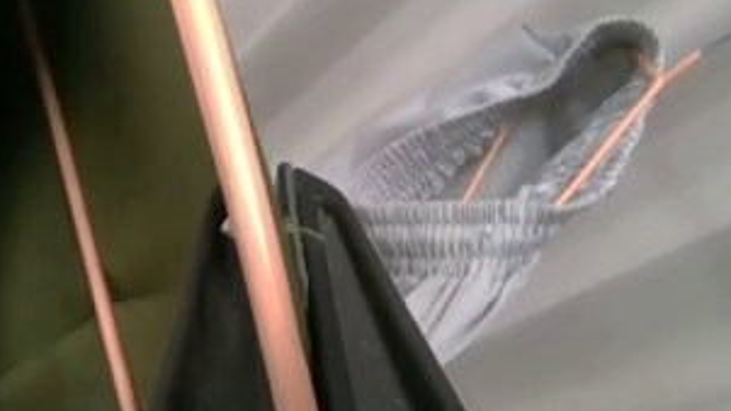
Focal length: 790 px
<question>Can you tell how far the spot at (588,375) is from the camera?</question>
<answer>117.6 cm</answer>
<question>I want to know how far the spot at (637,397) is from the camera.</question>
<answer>113.2 cm</answer>
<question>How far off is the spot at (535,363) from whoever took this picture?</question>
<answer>123.6 cm</answer>
